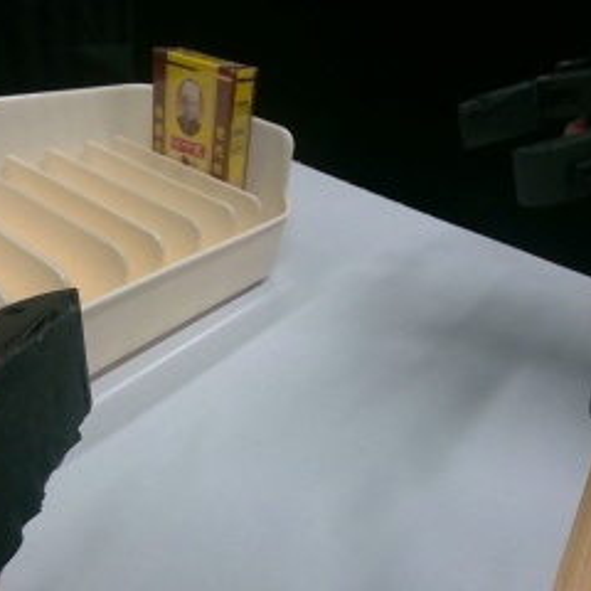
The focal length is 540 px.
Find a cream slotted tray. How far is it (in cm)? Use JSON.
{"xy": [107, 215], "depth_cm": 26.5}
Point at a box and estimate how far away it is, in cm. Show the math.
Pixel: (200, 82)
Edges: (193, 166), (206, 56)
Apparent span = sqrt((206 - 193)**2 + (166 - 56)**2) = 111 px
Real span ~ 6.4 cm
Depth = focal length * real span / apparent span = 540 * 6.4 / 111 = 31.1 cm
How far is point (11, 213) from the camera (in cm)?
27.4
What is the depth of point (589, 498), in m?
0.241
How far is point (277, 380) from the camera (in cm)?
27.6
